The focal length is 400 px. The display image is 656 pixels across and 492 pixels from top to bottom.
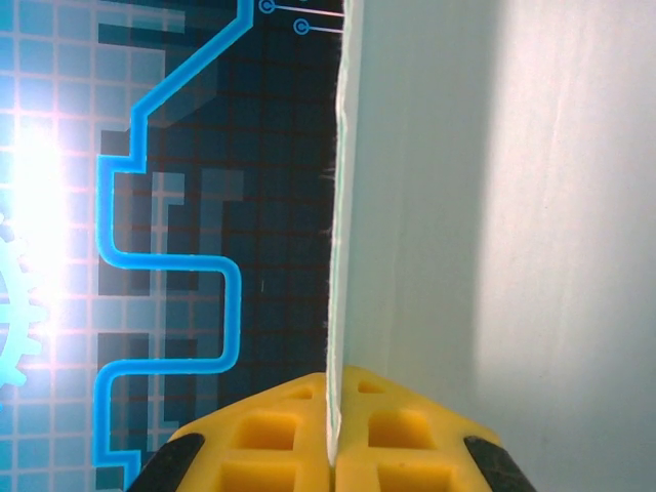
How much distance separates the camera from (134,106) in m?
0.420

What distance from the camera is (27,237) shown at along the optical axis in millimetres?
411

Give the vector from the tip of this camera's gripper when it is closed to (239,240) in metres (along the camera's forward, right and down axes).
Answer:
(0.352, -0.100, -0.040)

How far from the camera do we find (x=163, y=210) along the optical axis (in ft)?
1.414

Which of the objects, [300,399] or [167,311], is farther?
[167,311]

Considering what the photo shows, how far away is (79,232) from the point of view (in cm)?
41.9

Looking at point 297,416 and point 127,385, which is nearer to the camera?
point 297,416

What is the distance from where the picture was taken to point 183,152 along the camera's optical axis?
1.412 ft

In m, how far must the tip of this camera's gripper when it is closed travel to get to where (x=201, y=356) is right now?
0.391

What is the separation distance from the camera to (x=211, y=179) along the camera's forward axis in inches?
17.19

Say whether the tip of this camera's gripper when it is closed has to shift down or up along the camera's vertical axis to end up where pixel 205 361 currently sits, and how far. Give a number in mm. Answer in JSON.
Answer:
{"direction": "down", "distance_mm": 96}

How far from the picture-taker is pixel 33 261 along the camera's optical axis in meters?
0.413

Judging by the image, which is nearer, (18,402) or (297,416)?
(297,416)

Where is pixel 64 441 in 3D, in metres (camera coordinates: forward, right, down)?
(0.429, -0.287, 0.213)

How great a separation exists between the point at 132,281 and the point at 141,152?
13.9 centimetres

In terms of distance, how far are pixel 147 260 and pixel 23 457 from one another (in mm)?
247

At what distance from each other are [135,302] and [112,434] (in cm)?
14.9

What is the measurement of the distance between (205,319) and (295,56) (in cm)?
30.9

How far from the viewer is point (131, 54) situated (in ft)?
1.365

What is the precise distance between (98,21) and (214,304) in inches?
12.63

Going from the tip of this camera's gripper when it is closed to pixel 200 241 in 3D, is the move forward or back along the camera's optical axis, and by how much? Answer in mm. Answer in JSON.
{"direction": "forward", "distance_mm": 346}

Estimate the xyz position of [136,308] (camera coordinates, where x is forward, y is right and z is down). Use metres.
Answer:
(0.433, -0.208, 0.068)

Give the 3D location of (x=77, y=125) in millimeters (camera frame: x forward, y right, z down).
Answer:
(412, -261, -125)

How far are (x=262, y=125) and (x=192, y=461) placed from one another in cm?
42.2

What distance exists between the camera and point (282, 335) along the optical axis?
45.9cm
